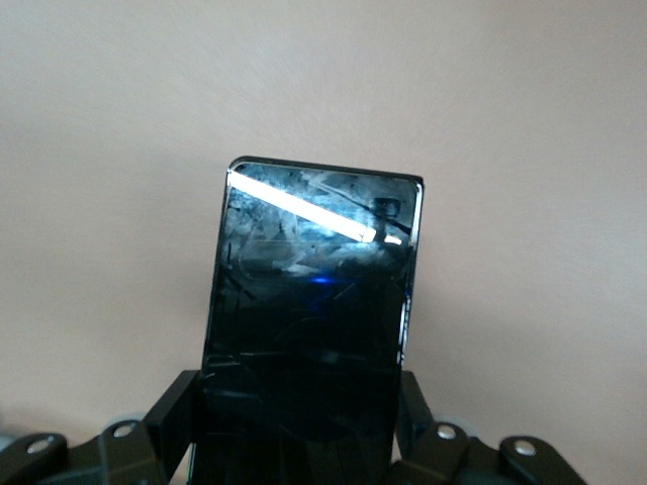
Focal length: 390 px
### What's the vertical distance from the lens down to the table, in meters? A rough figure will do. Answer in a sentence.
The camera is 0.22 m above the table.

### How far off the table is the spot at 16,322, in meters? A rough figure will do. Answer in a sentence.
The spot at 16,322 is 0.00 m above the table.

